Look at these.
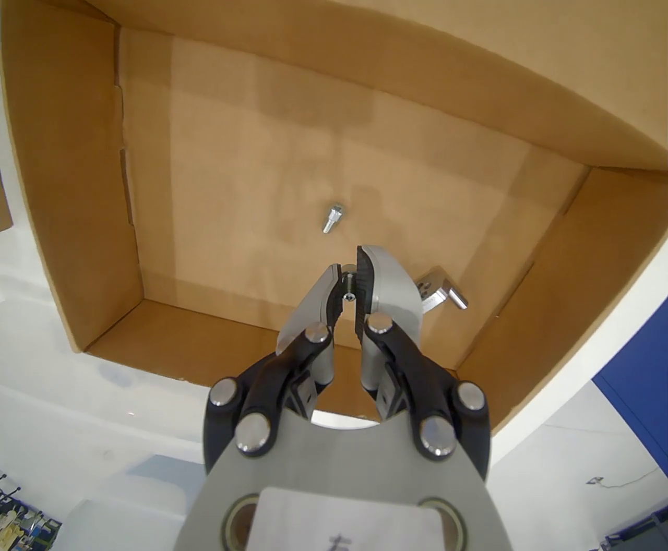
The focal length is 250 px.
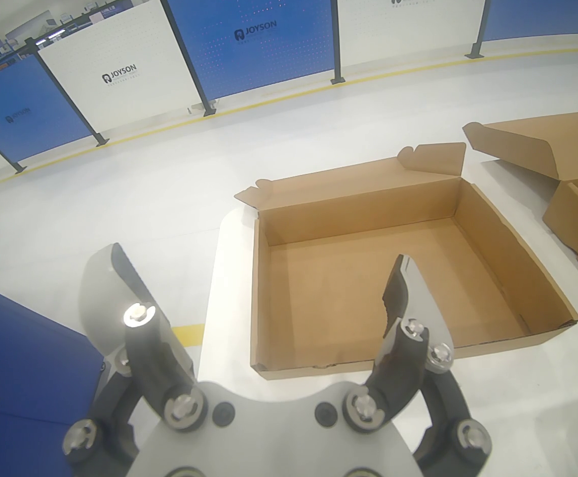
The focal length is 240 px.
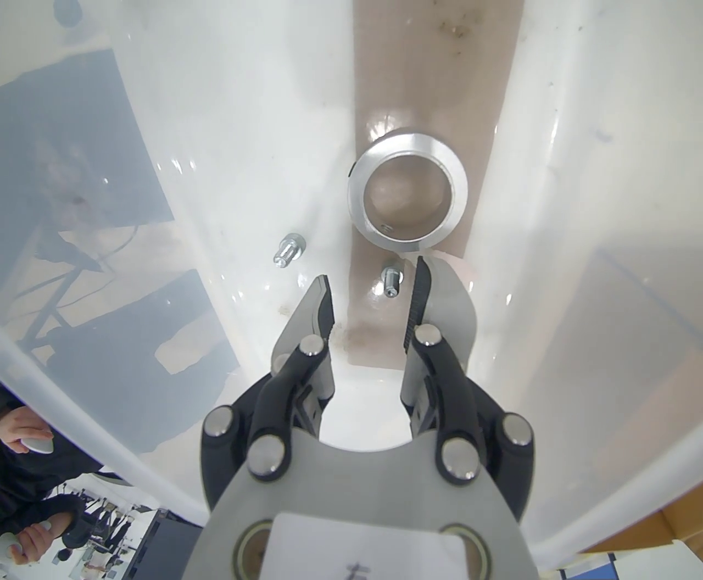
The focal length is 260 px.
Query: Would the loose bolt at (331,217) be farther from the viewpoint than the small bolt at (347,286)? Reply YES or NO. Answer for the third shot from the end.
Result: YES
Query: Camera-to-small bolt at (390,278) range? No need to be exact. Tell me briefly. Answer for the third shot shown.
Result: About 0.14 m from the camera.
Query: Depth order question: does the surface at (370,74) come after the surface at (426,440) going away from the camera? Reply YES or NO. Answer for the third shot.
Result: YES
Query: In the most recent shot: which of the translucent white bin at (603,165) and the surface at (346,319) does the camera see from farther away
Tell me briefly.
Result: The more distant is the surface at (346,319).
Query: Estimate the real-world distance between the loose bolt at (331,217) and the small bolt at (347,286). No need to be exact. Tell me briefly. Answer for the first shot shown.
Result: It's about 0.06 m.
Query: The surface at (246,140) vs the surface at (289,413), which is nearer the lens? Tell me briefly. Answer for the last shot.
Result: The surface at (289,413), it seems.
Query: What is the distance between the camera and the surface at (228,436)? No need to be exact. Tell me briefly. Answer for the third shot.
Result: Roughly 0.07 m.
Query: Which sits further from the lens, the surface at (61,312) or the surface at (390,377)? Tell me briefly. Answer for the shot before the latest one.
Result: It would be the surface at (61,312).
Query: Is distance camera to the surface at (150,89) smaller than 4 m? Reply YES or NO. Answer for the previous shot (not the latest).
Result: YES
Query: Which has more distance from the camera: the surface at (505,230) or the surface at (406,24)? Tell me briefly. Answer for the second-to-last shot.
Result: The more distant is the surface at (406,24).
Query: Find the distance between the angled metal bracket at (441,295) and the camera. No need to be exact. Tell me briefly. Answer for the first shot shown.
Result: Somewhere near 0.18 m.
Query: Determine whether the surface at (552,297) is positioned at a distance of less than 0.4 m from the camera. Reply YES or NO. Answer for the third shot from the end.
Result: YES
